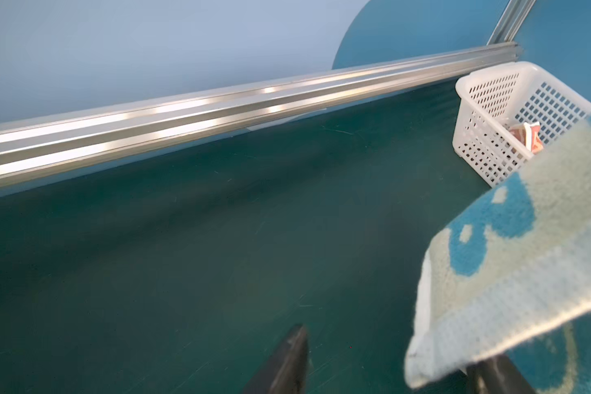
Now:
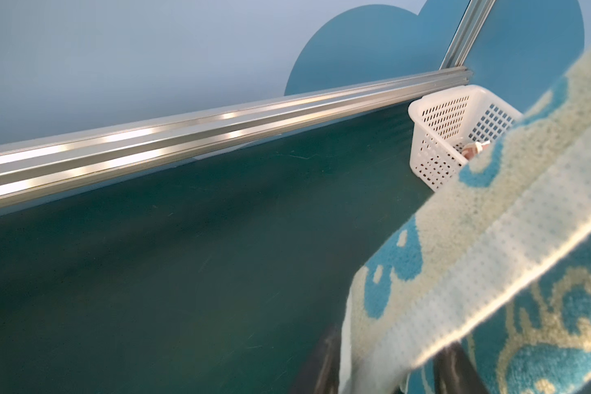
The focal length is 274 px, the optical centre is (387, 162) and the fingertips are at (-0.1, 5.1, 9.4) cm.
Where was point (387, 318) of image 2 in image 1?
[486, 275]
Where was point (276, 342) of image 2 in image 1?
[324, 303]
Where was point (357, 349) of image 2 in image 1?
[442, 303]
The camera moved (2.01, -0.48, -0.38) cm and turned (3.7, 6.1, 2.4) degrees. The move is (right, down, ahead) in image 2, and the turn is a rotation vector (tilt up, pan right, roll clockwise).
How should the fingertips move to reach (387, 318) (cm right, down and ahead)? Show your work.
In image 1: (486, 275)
Lens distortion: small
Corrected for the turn = (486, 275) rotated by (-3.7, -6.1, -2.4) degrees = (461, 288)
Parallax in x = 461 - 387 = 74 px
Pixels from centre = 461 - 387 = 74 px
Depth = (focal length * move right - pixels from centre * move ahead) / parallax = (274 * 2.01 - 74 * (-0.38)) / 74 = (550.74 - (-28.12)) / 74 = 578.86 / 74 = 7.8 cm
Right of the camera ~ 0.0 cm
Down from the camera ~ 4.1 cm
From the fingertips = (right, down, depth) - fingertips = (0.0, 4.1, 7.8) - (-0.1, 5.1, 9.4) = (0.1, -1.0, -1.6) cm
Between the fingers? maybe
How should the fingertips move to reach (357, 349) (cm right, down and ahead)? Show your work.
In image 1: (442, 303)
Lens distortion: small
Corrected for the turn = (442, 303) rotated by (-3.7, -6.1, -2.4) degrees = (420, 322)
Parallax in x = 420 - 357 = 63 px
Pixels from centre = 420 - 387 = 33 px
Depth = (focal length * move right - pixels from centre * move ahead) / parallax = (274 * 2.01 - 33 * (-0.38)) / 63 = (550.74 - (-12.54)) / 63 = 563.28 / 63 = 8.9 cm
Right of the camera ~ -1.0 cm
Down from the camera ~ 5.7 cm
From the fingertips = (right, down, depth) - fingertips = (-1.0, 5.7, 8.9) - (-0.1, 5.1, 9.4) = (-0.9, 0.6, -0.5) cm
Between the fingers? yes
